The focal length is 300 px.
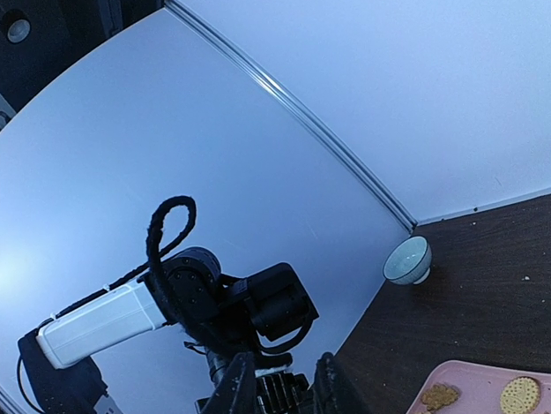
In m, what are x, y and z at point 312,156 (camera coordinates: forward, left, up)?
(0.732, -0.092, 0.124)

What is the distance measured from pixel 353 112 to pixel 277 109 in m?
0.197

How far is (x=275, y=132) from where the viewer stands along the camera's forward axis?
715 millimetres

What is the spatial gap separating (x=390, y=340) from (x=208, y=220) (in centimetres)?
43.5

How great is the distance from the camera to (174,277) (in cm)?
25.9

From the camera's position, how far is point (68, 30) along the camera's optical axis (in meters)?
1.888

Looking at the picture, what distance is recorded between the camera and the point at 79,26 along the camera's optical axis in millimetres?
1930

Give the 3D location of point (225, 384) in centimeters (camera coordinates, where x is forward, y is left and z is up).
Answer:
(7.1, 1.4, -4.8)

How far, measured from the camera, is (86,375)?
0.295 meters

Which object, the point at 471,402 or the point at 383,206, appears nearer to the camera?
the point at 471,402

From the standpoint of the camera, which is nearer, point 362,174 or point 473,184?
point 473,184

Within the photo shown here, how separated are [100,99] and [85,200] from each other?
0.245 m

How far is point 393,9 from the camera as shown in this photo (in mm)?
386

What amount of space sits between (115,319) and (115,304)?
0.018 m

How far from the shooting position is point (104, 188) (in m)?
0.567

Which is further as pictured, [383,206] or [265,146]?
[383,206]

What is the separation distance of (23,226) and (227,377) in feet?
2.225

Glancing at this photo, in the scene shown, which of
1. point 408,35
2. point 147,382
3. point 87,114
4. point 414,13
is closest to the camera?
point 414,13

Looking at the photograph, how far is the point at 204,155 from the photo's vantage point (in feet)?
2.132

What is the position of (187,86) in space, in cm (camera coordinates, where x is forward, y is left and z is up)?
(66.7, 21.5, 29.1)

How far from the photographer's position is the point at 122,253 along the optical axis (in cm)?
55.5

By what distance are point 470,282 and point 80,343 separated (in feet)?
1.860

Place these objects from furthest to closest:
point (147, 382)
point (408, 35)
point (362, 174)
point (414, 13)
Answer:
point (362, 174)
point (147, 382)
point (408, 35)
point (414, 13)
